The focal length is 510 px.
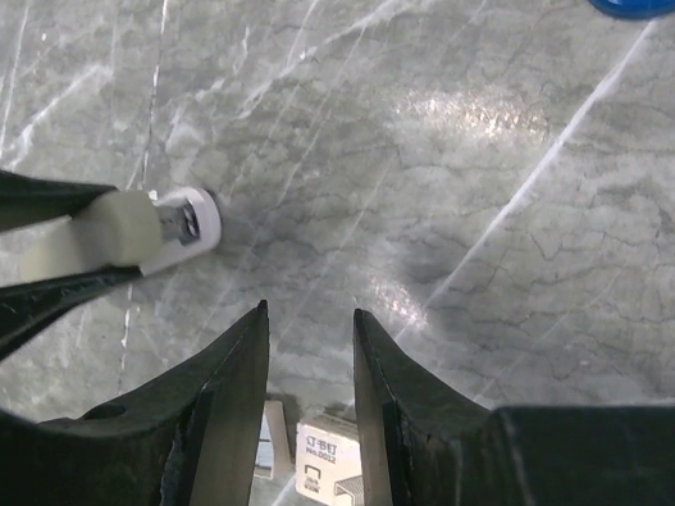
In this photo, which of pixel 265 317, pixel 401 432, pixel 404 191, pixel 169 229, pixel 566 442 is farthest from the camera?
pixel 169 229

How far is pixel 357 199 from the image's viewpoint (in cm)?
19.0

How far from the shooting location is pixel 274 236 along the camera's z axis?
0.212 meters

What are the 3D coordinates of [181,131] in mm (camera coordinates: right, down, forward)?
(-73, -57, 235)

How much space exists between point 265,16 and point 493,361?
0.523ft

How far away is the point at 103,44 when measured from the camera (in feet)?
0.848

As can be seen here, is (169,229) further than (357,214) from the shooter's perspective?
Yes

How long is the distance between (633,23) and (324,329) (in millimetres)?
143

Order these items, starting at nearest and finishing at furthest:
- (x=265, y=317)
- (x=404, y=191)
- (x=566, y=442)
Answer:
1. (x=566, y=442)
2. (x=265, y=317)
3. (x=404, y=191)

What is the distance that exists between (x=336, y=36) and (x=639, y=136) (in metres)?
0.108

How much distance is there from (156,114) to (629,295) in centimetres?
21.2

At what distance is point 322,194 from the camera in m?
0.198

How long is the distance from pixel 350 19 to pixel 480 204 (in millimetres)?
83

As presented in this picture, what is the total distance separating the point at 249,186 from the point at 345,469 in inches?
4.72

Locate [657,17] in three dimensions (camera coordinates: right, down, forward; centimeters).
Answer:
(8.7, -6.4, 13.7)

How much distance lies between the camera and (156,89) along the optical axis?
24.1cm

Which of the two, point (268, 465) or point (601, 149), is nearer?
point (601, 149)

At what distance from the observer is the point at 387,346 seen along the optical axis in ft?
0.365

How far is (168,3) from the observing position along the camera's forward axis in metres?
0.232

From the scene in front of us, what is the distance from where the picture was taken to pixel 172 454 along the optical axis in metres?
0.063

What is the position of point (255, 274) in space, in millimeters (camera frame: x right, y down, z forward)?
(-36, 10, 219)

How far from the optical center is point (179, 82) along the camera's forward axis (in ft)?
0.762

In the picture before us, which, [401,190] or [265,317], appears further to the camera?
[401,190]
